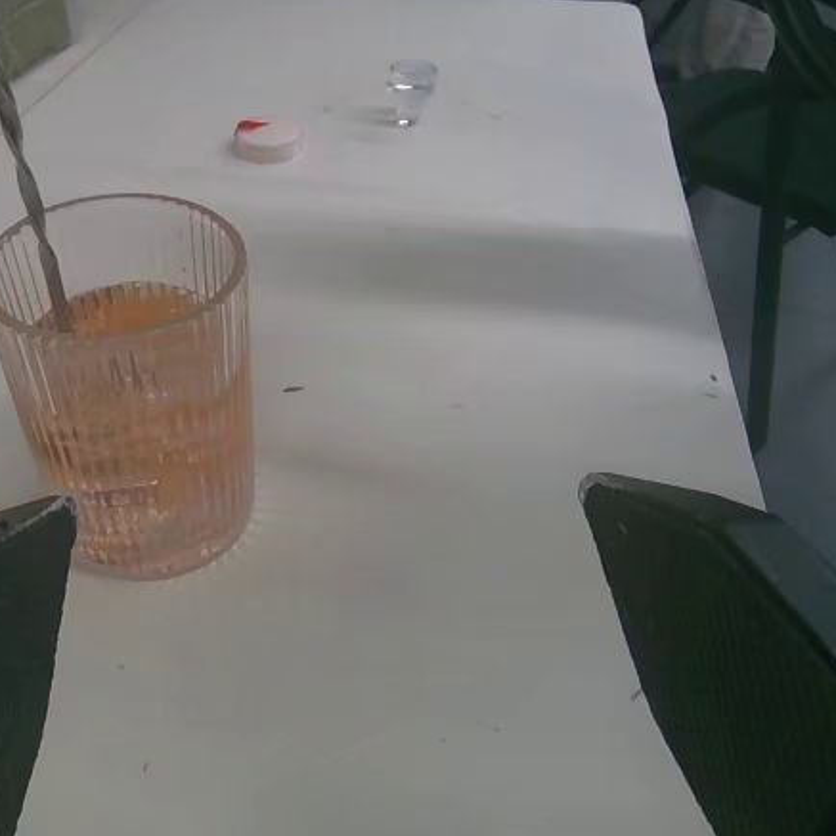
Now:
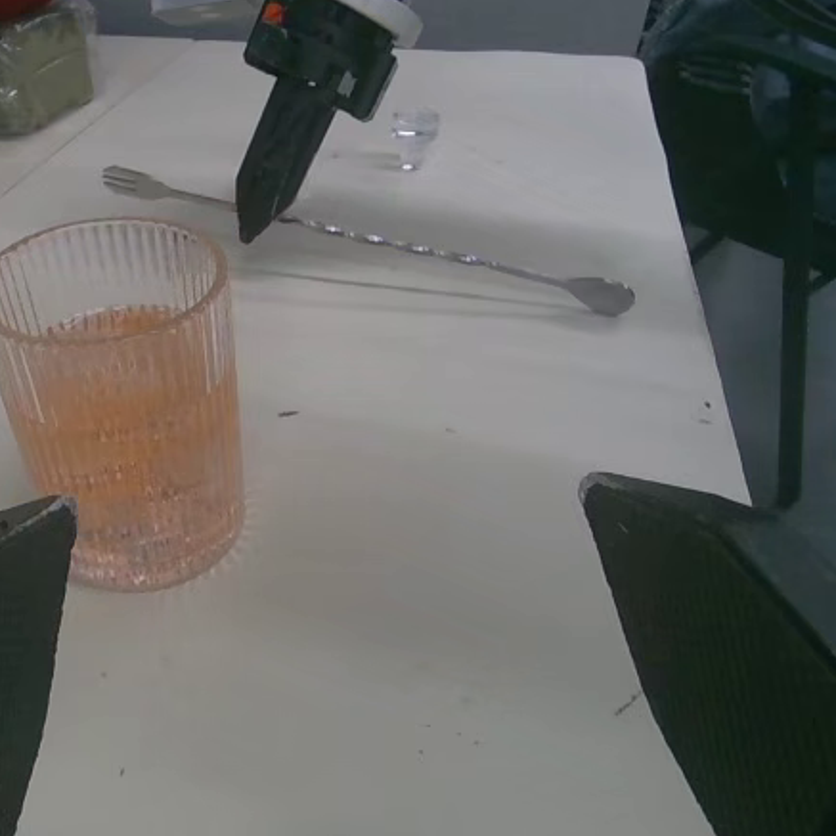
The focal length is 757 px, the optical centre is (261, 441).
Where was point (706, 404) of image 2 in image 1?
[712, 377]
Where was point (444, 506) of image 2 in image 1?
[454, 486]
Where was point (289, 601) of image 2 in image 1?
[303, 587]
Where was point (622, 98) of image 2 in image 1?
[618, 48]
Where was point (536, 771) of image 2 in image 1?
[554, 758]
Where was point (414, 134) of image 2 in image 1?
[411, 88]
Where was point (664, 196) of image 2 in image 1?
[664, 156]
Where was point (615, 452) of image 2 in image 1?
[621, 429]
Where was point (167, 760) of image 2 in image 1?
[189, 753]
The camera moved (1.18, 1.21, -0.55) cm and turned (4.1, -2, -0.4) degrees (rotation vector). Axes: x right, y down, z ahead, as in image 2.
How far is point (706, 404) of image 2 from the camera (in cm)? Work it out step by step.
Same point in image 1: (712, 377)
Lens distortion: small
Corrected for the turn = (712, 377) rotated by (-4.1, 2, 0.4) degrees = (747, 434)
Shift in x = 747 - 706 = 41 px
Pixels from centre = 747 - 261 = 486 px
Depth = (focal length * move right - pixels from centre * move ahead) / shift = (757 * 1.18 - 486 * (-0.55)) / 41 = (893.26 - (-267.3)) / 41 = 1160.56 / 41 = 28.3 cm
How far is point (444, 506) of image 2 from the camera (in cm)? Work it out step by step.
Same point in image 1: (454, 486)
Lens distortion: small
Corrected for the turn = (454, 486) rotated by (-4.1, 2, 0.4) degrees = (483, 543)
Shift in x = 483 - 444 = 39 px
Pixels from centre = 483 - 261 = 222 px
Depth = (focal length * move right - pixels from centre * move ahead) / shift = (757 * 1.18 - 222 * (-0.55)) / 39 = (893.26 - (-122.1)) / 39 = 1015.36 / 39 = 26.0 cm
